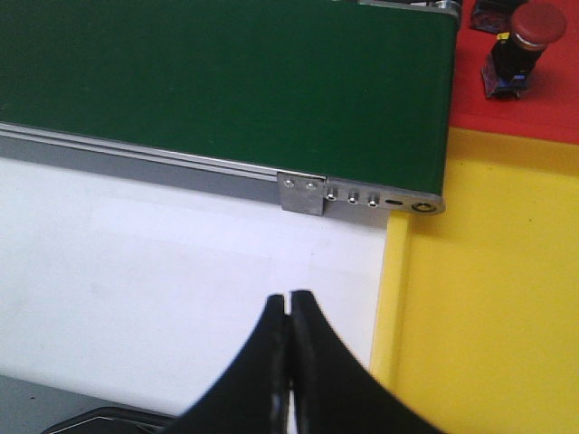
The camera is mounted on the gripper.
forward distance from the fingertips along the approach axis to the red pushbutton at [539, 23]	0.238 m
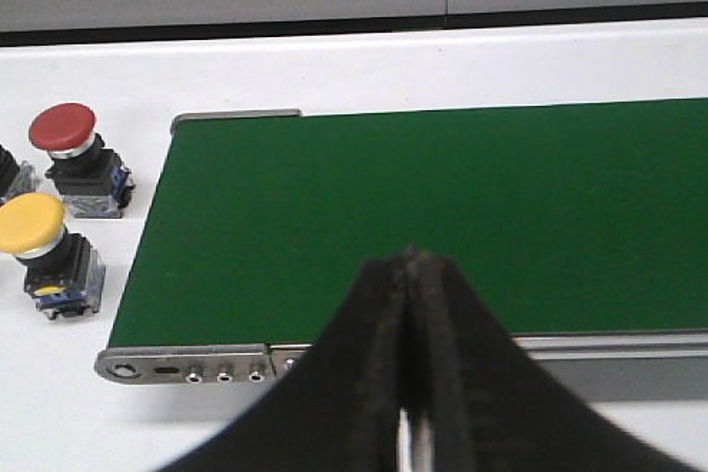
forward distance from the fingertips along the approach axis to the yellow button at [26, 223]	0.237 m
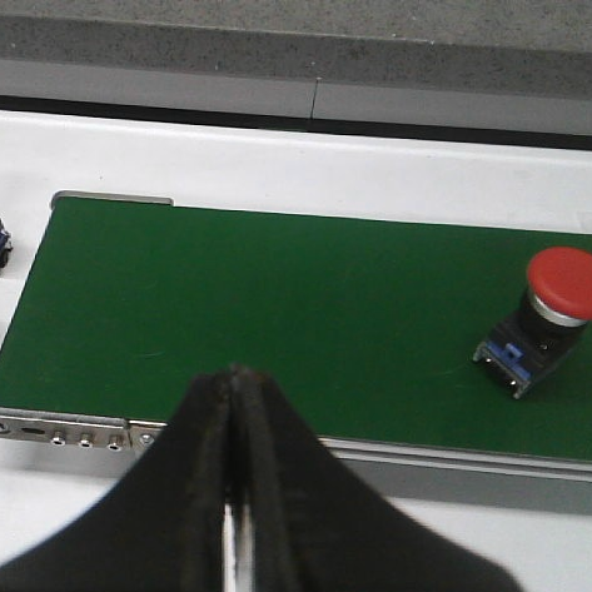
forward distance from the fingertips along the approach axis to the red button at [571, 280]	0.168 m
